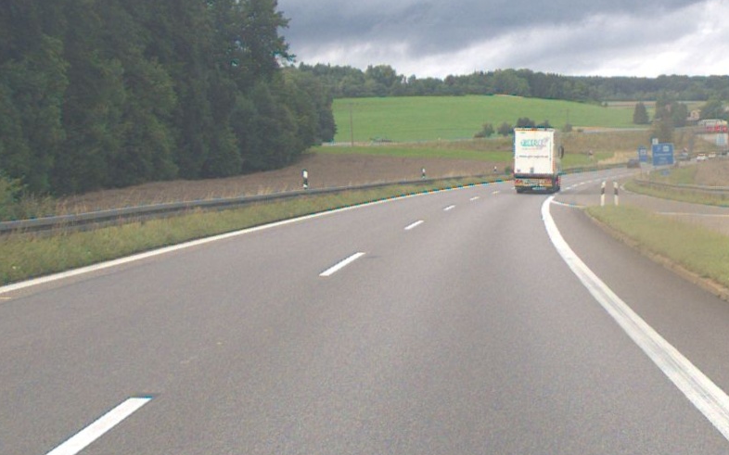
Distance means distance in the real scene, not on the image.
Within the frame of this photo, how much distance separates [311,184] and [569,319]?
3926cm

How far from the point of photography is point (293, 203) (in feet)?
161

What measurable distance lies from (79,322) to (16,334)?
4.11ft

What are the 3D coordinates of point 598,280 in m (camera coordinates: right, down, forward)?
(3.36, 0.72, 21.32)

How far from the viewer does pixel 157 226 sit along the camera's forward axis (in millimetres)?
31012

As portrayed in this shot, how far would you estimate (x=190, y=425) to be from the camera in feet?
30.3

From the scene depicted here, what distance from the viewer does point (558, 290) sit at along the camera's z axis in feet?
64.2

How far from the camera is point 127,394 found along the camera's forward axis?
1049 centimetres

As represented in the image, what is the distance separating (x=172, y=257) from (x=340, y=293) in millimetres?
8496

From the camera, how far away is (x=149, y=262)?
25486 mm

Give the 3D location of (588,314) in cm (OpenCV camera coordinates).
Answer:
(246, 92, 1635)

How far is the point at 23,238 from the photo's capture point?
72.8ft

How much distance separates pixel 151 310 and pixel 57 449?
8222 millimetres

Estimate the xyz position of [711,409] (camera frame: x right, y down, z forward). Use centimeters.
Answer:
(228, 114, 972)

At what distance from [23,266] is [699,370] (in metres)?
12.4

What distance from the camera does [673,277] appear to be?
21.9 m

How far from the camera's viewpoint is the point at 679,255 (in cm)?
2372

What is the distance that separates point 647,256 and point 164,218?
35.6ft
